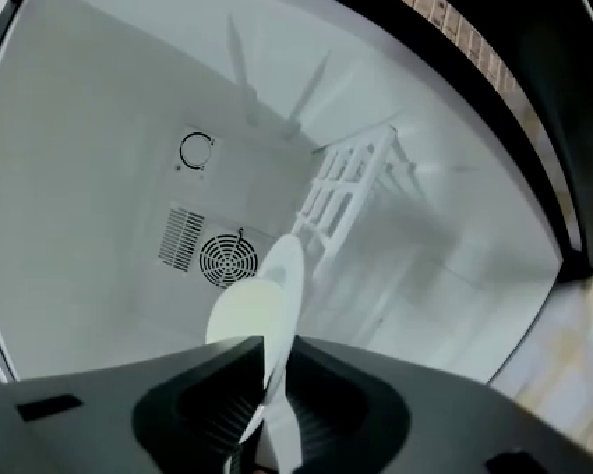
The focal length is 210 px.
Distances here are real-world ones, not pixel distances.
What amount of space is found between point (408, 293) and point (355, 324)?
0.10 m

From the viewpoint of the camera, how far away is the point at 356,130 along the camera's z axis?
0.411 feet

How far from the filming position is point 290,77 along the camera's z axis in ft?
0.30

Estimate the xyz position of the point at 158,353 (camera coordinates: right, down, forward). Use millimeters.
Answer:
(-207, 181, 259)

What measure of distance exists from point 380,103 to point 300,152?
0.545 feet

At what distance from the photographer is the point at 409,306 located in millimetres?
283

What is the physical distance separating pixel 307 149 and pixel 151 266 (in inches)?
10.39

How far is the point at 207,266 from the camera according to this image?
0.27 metres

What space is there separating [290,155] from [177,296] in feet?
0.84

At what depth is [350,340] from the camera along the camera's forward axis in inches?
13.71

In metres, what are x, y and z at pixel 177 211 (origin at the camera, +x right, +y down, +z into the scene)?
(-0.153, -0.034, 0.246)

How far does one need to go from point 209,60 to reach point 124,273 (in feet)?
0.98

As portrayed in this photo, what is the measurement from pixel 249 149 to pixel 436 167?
0.656 ft

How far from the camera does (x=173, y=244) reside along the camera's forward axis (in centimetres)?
25.8

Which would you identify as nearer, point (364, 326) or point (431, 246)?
point (431, 246)

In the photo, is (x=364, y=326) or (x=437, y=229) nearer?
(x=437, y=229)

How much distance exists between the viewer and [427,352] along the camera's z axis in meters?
0.23

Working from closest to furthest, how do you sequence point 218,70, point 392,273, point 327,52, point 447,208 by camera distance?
point 327,52 → point 218,70 → point 447,208 → point 392,273

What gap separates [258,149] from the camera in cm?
24.2

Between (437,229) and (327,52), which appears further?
(437,229)

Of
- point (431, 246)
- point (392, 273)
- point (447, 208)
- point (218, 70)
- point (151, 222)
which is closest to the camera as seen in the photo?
point (218, 70)

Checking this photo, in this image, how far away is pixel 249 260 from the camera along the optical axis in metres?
0.27

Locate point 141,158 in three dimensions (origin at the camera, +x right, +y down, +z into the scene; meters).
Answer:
(-0.177, -0.092, 0.197)
